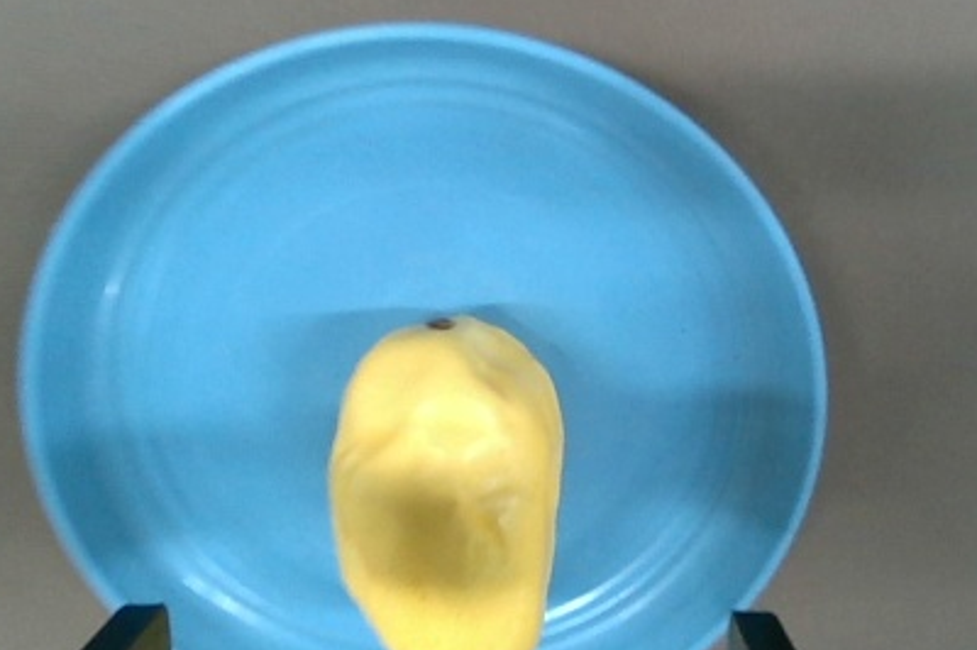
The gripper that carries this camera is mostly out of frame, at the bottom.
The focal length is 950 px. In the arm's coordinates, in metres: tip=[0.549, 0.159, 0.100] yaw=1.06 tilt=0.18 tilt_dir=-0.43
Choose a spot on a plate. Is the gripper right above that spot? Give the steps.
Plate: at (355, 184)
Going straight down, the gripper lands at: (466, 499)
Gap right in the image ≈ -0.027 m
Gap up in the image ≈ 0.061 m
Image right, in the arm's axes = (cos(yaw), sin(yaw)) = (cos(1.06), sin(1.06)) = (0.489, 0.872)
Image up, in the arm's axes = (-sin(yaw), cos(yaw)) = (-0.872, 0.489)
Move = gap right × image right + gap up × image up = -0.027 × (0.489, 0.872) + 0.061 × (-0.872, 0.489) = (-0.066, 0.006) m
Target = tip + move = (0.549, 0.159) + (-0.066, 0.006) = (0.483, 0.165) m
Distance to move = √((-0.066)² + 0.006²) = 0.066 m
Lined up (within 0.02 m)? 0.066 ≥ 0.02, so no
